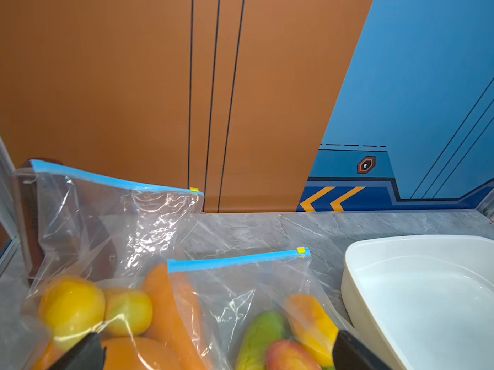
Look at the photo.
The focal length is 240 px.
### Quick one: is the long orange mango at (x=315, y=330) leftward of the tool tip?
no

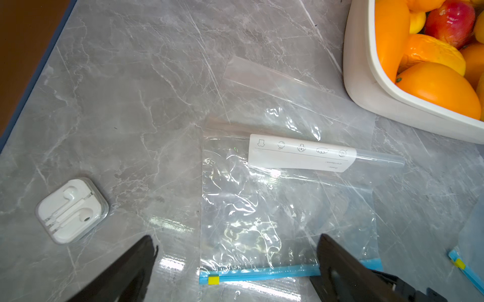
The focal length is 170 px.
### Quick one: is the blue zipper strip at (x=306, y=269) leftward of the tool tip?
no

